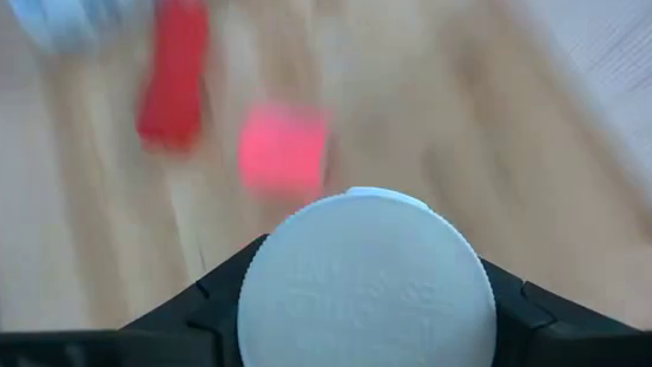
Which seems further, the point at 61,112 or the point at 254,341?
the point at 61,112

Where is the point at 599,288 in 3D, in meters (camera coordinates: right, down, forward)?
(0.174, 0.067, 0.242)

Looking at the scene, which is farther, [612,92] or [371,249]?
[612,92]

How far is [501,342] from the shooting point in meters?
0.067

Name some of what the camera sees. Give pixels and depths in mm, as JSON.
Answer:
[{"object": "white cap", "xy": [366, 297], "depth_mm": 64}]

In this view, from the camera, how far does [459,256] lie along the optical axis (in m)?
0.065

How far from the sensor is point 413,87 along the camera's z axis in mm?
279

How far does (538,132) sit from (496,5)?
10.2 cm

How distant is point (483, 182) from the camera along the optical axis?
0.856 feet

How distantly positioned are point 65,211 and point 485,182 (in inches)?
11.70

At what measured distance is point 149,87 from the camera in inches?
10.53

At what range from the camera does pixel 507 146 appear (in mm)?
265

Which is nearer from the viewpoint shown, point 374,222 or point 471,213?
point 374,222

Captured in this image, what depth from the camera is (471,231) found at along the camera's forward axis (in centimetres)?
25.4

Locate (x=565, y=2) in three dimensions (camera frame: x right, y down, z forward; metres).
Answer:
(0.160, -0.121, 0.258)

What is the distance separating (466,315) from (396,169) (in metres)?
0.206

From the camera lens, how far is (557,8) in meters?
0.262

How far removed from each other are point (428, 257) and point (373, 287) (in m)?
0.011
